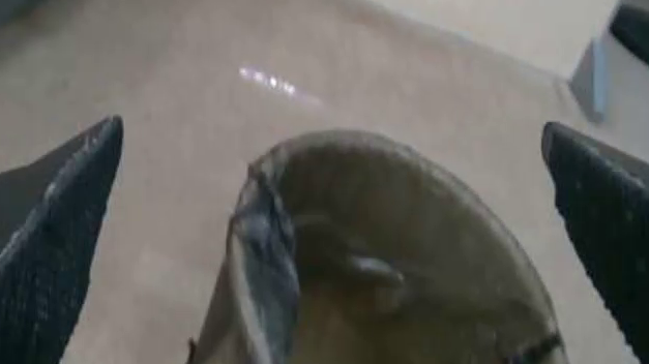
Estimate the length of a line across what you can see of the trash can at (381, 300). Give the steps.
Real span ≈ 25.4 cm
Opposite edges: (211, 299), (551, 302)
Span in the image = √((551 - 211)² + (302 - 299)²) = 340 px
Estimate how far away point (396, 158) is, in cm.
45.3
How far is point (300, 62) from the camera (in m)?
1.032
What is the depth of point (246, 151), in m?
0.819
